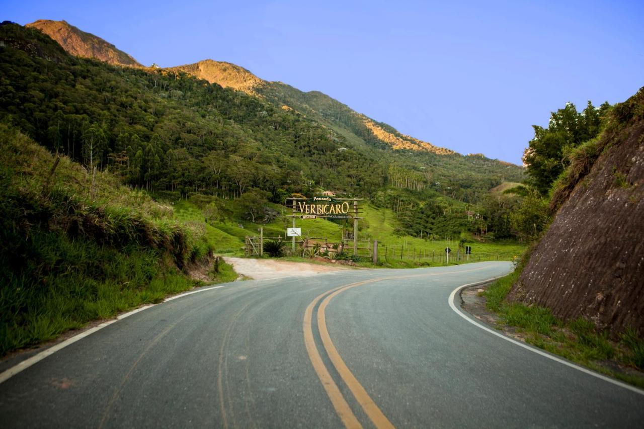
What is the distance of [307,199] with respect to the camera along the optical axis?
29172mm

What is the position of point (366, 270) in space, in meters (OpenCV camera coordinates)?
(2.92, 3.69, 20.80)

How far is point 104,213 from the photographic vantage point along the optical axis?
7656mm

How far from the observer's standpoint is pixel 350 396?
111 inches

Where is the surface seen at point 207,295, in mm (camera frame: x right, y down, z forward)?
(-2976, 2097, 8219)

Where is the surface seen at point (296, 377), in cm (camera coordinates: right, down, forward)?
(-26, 164, 318)

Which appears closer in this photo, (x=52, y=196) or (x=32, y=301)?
(x=32, y=301)

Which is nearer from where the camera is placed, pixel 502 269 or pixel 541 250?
pixel 541 250

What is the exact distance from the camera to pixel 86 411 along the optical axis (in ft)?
8.09

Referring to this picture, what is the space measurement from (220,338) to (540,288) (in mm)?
6820

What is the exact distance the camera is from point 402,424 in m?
2.41

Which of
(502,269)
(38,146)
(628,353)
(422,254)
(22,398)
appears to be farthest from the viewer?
(422,254)

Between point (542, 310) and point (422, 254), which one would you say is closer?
point (542, 310)

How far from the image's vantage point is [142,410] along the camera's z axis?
8.28 feet

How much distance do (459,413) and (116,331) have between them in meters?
4.56

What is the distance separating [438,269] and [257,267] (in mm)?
15483

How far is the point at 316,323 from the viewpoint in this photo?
5453mm

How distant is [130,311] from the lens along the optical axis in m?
5.98

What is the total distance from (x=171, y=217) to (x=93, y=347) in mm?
10263

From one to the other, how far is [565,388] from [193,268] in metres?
11.1

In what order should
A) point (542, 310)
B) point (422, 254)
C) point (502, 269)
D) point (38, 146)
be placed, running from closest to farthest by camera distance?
point (542, 310), point (38, 146), point (502, 269), point (422, 254)

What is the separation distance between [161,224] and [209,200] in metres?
60.9

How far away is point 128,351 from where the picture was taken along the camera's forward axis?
3.76 meters
